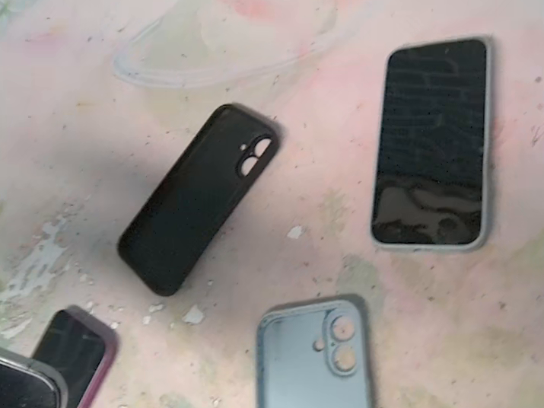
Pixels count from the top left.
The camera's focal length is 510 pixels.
To protect a centred gripper from the phone @ (429, 201), on which side should a bumper pad go, left or right? -> right
Compared with panning right, does panning the camera left carry more or less chance of the black case @ (165, 239) blocking the middle of the view? -> more
If the phone @ (429, 201) were pushed directly away from the centre of the photo, which way would it move in the image, left or right? -> right
